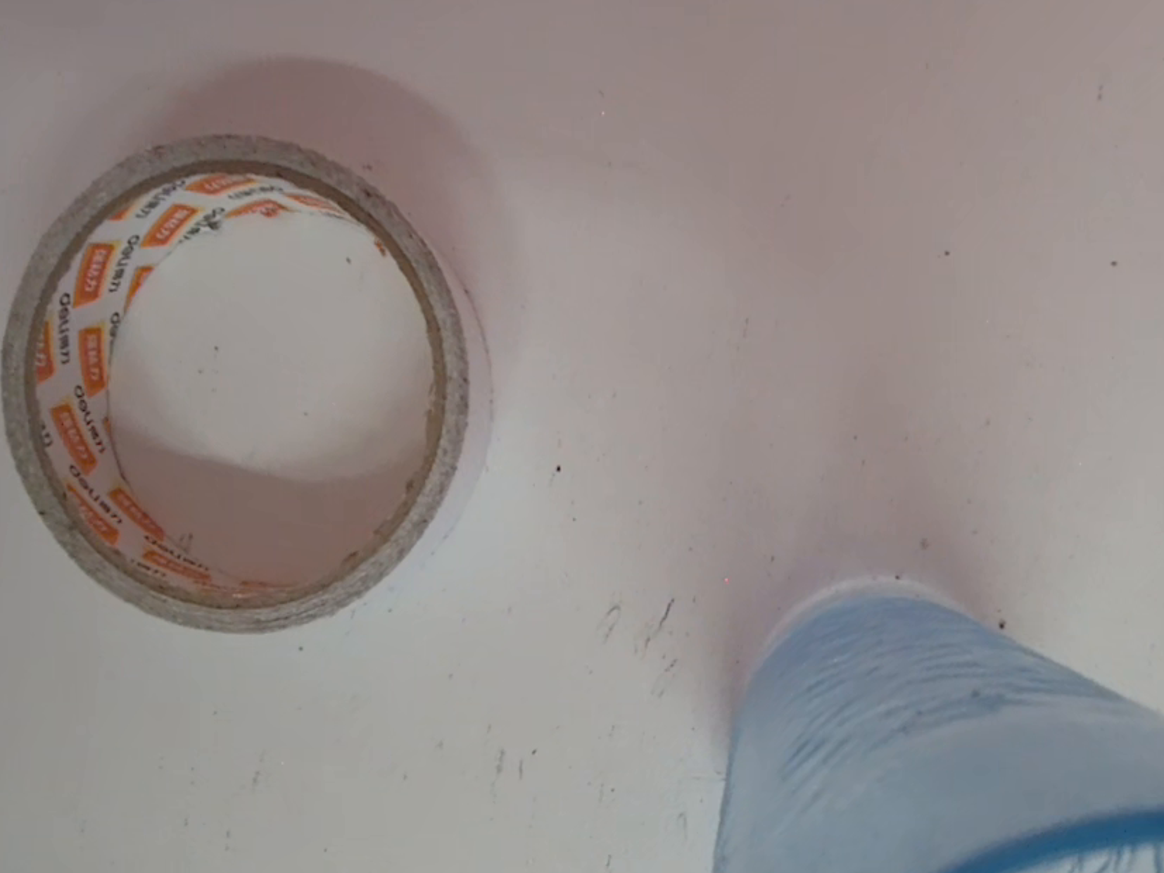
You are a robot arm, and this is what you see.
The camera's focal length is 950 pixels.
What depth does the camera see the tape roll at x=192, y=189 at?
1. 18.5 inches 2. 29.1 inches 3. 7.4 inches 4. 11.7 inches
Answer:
3.
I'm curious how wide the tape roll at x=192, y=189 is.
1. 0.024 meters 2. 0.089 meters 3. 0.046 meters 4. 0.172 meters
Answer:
2.
